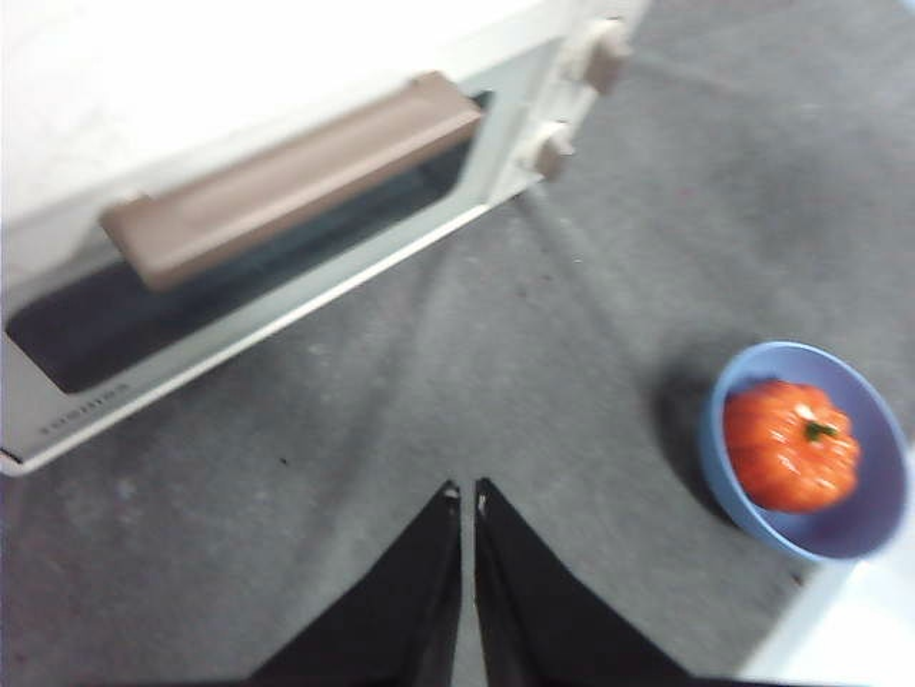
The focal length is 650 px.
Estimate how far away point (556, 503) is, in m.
0.402
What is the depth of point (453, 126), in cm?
24.1
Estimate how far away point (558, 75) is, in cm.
33.0
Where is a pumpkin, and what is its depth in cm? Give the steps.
Location: (789, 445)
Endpoints: (768, 382), (815, 509)
Span in the image = √((815 − 768)² + (509 − 382)²) = 135 px
True span ≈ 8.1 cm
Depth = focal length × true span ÷ span in the image = 650 × 8.1 ÷ 135 = 39.0 cm
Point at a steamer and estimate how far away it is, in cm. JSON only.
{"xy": [259, 215], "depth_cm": 20.5}
